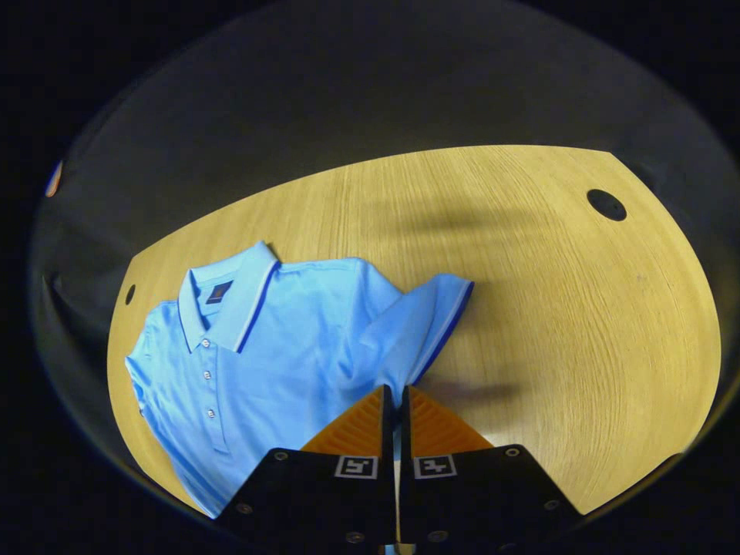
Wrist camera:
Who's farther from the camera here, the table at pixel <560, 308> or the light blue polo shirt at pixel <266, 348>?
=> light blue polo shirt
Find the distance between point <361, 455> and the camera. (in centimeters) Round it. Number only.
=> 7
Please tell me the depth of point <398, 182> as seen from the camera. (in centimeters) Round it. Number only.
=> 25
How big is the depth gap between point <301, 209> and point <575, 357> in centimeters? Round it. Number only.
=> 15
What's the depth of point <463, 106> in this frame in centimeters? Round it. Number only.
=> 19
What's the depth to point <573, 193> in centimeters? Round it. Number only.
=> 18
